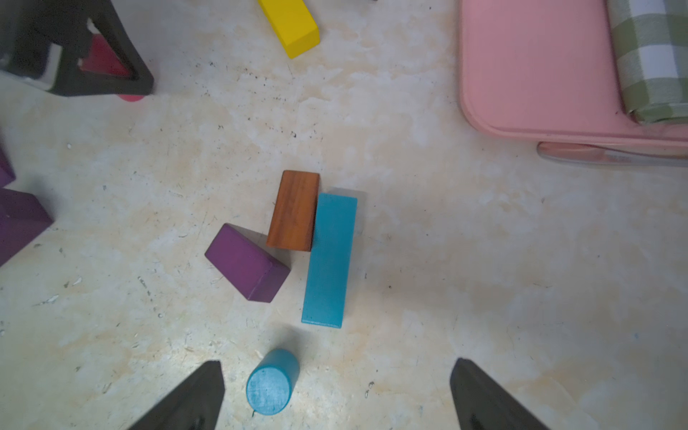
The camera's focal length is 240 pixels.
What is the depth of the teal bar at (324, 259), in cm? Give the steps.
Real size ≈ 2.9 cm
Opposite edges: (310, 257), (349, 263)
Apparent size = √((349 − 310)² + (263 − 257)²) = 39 px
Distance from the camera = focal length × real size / apparent size = 240 × 2.9 / 39 = 17.8 cm
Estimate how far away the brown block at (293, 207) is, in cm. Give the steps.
Real size ≈ 5.7 cm
Opposite edges: (288, 249), (298, 171)
Apparent size = √((298 − 288)² + (249 − 171)²) = 79 px
Distance from the camera = focal length × real size / apparent size = 240 × 5.7 / 79 = 17.3 cm
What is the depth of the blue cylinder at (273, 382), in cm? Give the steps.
Real size ≈ 2.8 cm
Opposite edges: (251, 374), (293, 389)
Apparent size = √((293 − 251)² + (389 − 374)²) = 45 px
Distance from the camera = focal length × real size / apparent size = 240 × 2.8 / 45 = 14.9 cm
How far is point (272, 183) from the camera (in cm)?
19.5
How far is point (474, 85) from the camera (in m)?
0.201
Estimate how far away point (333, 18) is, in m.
0.208
